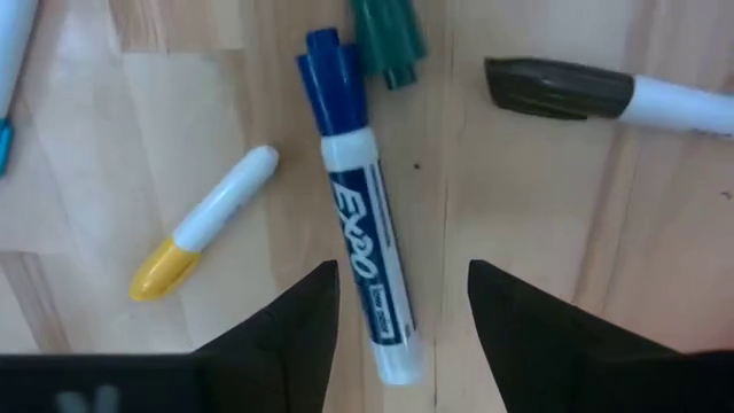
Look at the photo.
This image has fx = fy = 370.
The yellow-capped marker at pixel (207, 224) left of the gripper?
Yes
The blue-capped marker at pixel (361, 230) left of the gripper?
Yes
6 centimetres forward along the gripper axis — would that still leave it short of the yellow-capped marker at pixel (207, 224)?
No
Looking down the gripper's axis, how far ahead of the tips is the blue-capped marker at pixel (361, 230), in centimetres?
0.7 centimetres
